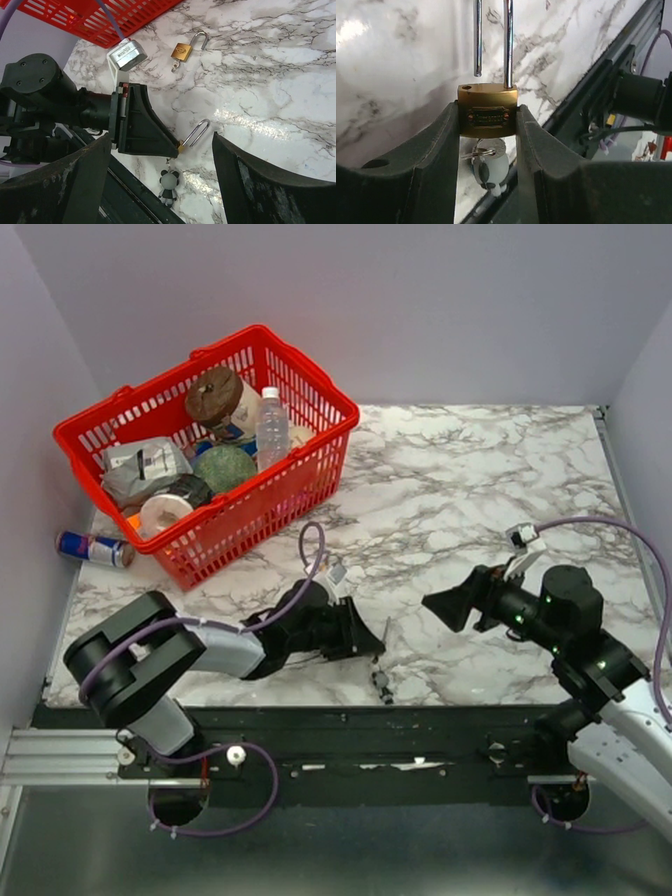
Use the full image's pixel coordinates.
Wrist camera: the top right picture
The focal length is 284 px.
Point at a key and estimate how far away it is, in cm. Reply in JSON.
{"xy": [476, 152], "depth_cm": 17.9}
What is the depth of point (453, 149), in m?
0.103
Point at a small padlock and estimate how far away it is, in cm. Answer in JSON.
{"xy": [488, 110], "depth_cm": 14.2}
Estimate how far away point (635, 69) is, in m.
0.551
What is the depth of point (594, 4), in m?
0.308
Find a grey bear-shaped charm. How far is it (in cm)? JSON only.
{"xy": [490, 171], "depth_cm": 17.5}
